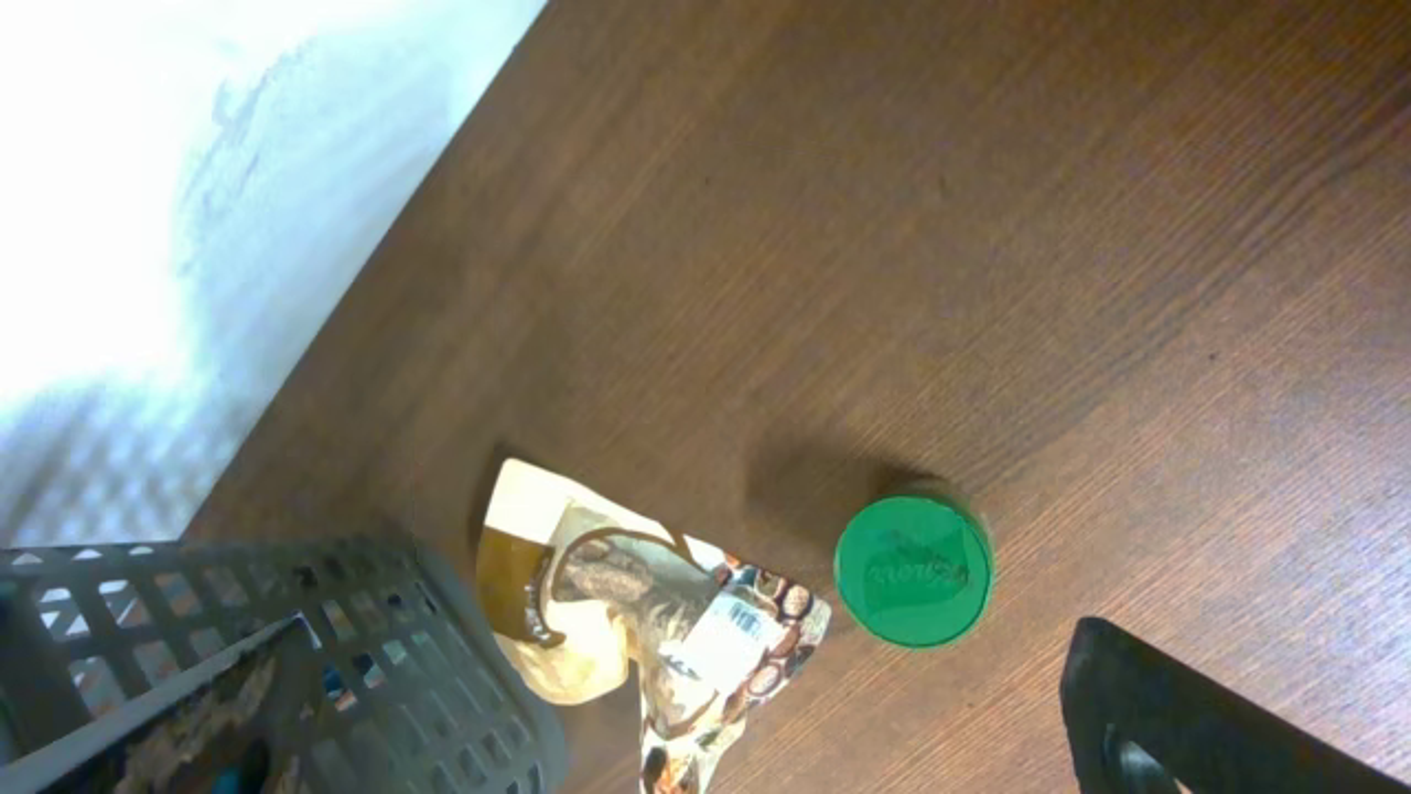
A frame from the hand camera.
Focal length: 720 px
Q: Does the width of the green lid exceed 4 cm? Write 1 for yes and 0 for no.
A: 1
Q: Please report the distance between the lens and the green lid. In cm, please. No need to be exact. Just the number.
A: 31
